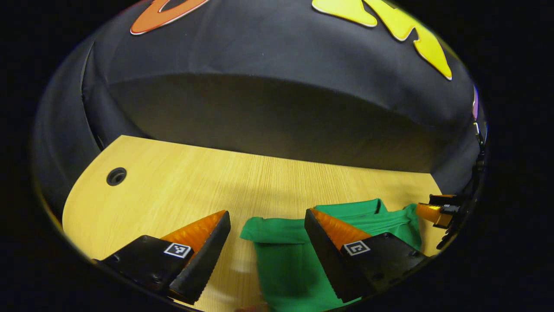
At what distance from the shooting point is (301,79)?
0.476ft

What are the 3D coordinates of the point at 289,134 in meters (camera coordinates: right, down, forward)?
(0.022, -0.044, 0.215)

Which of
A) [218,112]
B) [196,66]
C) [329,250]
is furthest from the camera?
[218,112]

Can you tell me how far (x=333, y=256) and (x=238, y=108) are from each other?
0.22 meters

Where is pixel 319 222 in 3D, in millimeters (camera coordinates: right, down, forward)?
(42, 70, 116)

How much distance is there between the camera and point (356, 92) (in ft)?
0.48

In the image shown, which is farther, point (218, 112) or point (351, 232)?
point (218, 112)

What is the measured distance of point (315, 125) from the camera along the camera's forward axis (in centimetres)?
19.9

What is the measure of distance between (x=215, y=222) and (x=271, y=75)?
19.6 centimetres

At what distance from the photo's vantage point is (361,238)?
8.0 centimetres

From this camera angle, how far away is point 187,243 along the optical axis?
0.07 metres

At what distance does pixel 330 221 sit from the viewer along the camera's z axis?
0.380 feet

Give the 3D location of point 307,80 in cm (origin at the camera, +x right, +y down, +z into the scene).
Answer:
(4.0, -11.2, 14.5)

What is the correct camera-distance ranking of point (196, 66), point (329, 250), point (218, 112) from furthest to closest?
point (218, 112), point (196, 66), point (329, 250)

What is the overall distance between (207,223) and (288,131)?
178 millimetres

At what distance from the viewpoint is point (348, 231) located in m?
0.09

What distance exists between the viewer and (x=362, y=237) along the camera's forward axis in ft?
0.27

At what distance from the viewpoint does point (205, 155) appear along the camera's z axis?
238mm

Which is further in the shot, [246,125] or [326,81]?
[246,125]

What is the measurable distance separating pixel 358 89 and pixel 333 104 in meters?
0.05

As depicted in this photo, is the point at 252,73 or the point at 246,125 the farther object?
the point at 246,125

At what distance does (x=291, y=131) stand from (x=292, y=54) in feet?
0.43

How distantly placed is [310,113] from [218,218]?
189 millimetres
